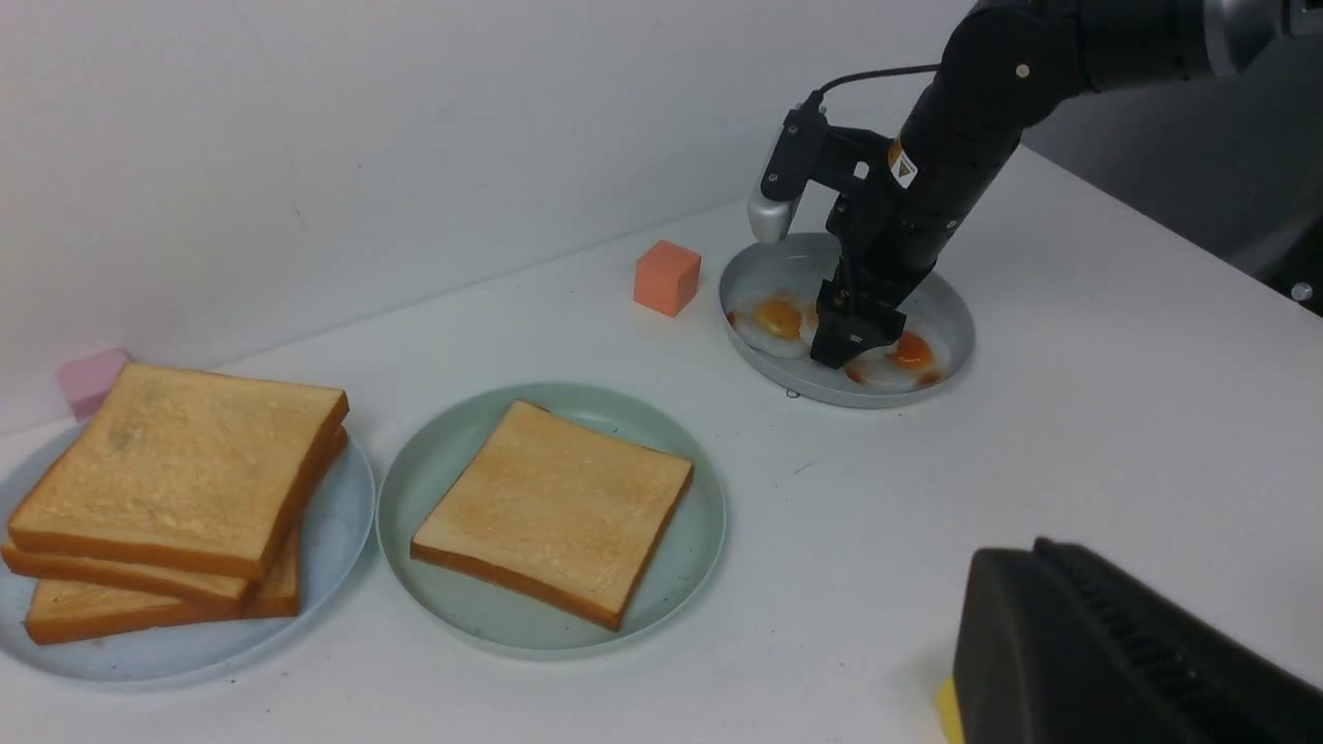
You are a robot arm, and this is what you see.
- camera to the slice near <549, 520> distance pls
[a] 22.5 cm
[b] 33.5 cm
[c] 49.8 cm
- c
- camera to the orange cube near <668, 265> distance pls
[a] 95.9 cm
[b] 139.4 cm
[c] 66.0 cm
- c
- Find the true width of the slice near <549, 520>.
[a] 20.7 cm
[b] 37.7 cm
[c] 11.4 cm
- c
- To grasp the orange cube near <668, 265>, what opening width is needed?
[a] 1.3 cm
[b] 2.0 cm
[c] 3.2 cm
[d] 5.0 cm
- d
